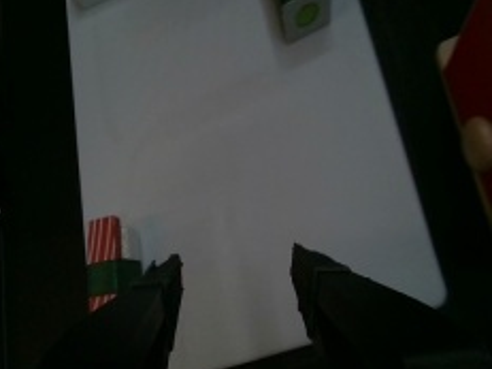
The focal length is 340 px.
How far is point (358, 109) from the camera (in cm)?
25.4
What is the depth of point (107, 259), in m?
0.26
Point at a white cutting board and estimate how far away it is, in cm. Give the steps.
Pixel: (224, 143)
Edge pixels: (84, 191), (388, 100)
Size in the image = √((388 - 84)² + (191 - 100)²) = 317 px
Physical size ≈ 26.5 cm
Depth = focal length × physical size / size in the image = 340 × 26.5 / 317 = 28.4 cm
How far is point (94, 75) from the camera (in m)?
0.33
